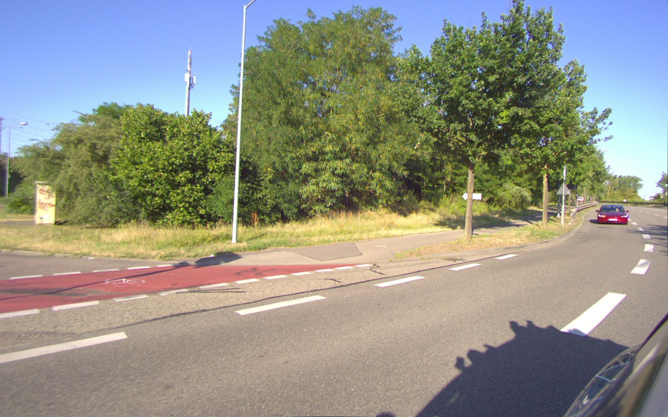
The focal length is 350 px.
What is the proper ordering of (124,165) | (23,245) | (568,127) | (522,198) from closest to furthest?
(23,245), (124,165), (568,127), (522,198)

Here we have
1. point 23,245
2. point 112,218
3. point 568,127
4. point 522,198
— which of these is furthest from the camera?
point 522,198

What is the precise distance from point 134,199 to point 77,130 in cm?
477

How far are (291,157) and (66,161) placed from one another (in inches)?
429

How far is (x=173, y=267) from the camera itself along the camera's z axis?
865 centimetres

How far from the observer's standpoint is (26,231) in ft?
45.1

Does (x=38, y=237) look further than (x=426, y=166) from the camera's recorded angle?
No

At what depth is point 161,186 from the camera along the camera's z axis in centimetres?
1452

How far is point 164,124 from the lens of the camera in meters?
16.0

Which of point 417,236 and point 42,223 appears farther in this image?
point 42,223

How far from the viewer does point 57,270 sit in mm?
8028

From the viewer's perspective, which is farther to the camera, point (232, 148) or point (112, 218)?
point (232, 148)

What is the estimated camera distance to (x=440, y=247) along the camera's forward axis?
12104mm

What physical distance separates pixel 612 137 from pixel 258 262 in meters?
19.5

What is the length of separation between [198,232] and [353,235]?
638 cm

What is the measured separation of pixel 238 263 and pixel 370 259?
3.80 m

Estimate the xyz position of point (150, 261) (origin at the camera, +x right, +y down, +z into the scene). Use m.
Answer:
(-5.09, 1.54, 9.81)

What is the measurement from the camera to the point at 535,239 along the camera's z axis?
14479mm

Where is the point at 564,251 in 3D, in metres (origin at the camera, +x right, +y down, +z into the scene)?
(8.01, 1.55, 11.75)

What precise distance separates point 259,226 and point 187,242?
503 centimetres

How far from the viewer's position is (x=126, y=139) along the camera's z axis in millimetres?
15241

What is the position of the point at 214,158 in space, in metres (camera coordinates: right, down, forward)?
(-5.35, -2.03, 16.01)

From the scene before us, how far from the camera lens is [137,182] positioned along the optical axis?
15.0 m
